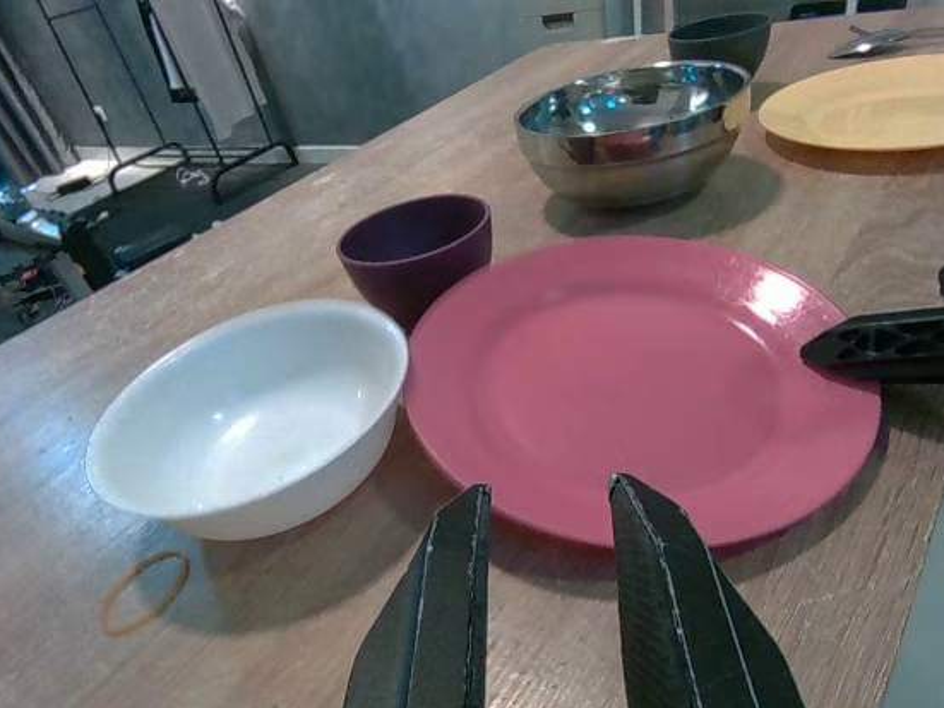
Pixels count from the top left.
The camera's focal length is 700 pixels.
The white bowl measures 14.4 cm across.
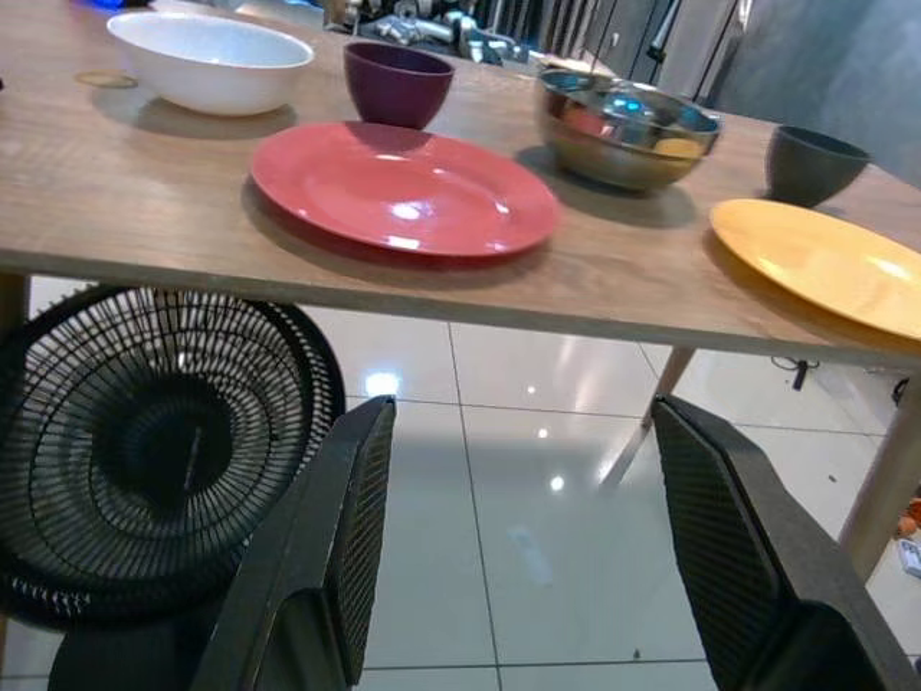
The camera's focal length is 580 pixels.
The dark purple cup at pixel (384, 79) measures 8.6 cm across.
